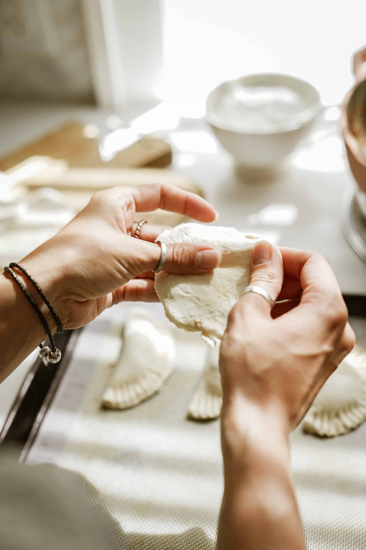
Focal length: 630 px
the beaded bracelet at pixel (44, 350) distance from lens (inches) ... 19
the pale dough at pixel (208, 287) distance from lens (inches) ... 18
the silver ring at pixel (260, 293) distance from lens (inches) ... 16
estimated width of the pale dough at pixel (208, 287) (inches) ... 3
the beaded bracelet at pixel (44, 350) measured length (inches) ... 3
